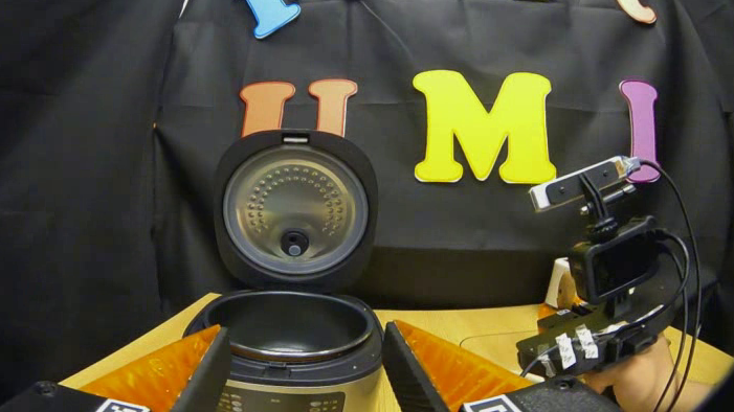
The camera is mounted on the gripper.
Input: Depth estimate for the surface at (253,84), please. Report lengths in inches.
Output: It's about 31.7 in away.
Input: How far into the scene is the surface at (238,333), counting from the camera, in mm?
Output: Approximately 370 mm.
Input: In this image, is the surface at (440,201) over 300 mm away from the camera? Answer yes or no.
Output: yes
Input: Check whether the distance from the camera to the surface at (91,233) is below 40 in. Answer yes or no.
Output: yes
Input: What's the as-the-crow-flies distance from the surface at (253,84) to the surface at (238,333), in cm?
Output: Roughly 72.7 cm.
